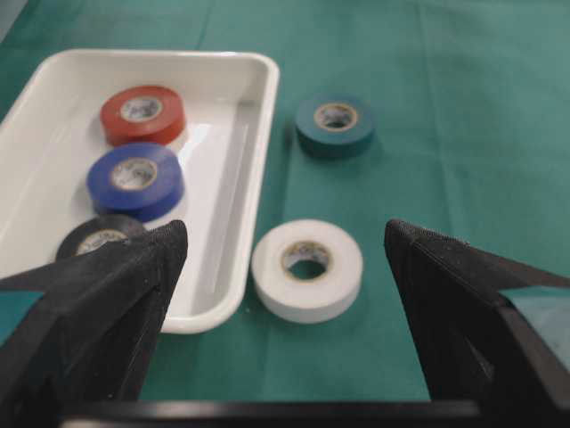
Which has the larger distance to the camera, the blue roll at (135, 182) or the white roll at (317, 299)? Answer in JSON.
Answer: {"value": "blue roll"}
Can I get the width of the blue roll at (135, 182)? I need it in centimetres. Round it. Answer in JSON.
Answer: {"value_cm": 7}
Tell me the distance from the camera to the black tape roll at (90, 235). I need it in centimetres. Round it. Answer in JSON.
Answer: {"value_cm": 41}
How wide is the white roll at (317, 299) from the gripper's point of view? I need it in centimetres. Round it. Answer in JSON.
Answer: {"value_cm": 7}
